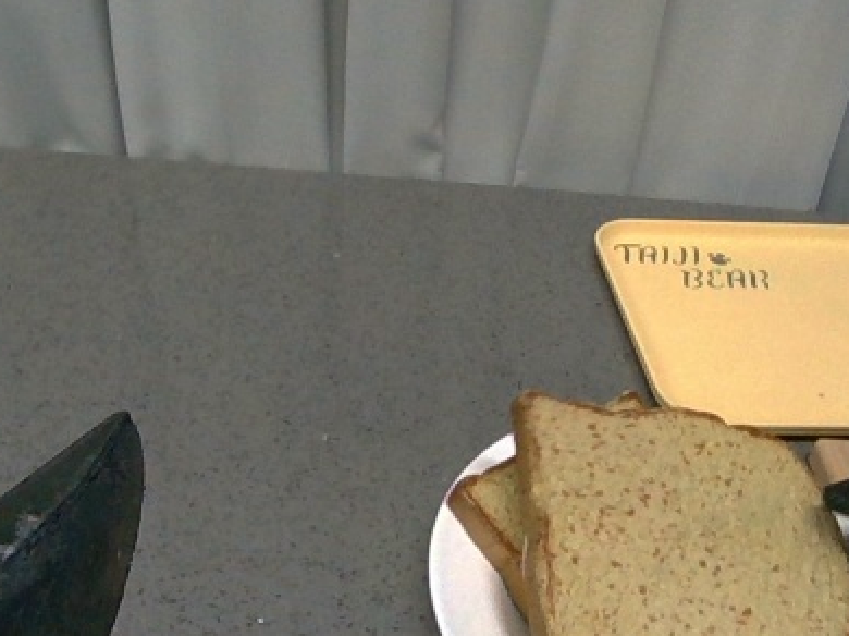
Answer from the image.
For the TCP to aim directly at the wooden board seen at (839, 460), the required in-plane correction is 215 mm to the right and 245 mm down.
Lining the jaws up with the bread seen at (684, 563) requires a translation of 94 mm to the right and 195 mm down.
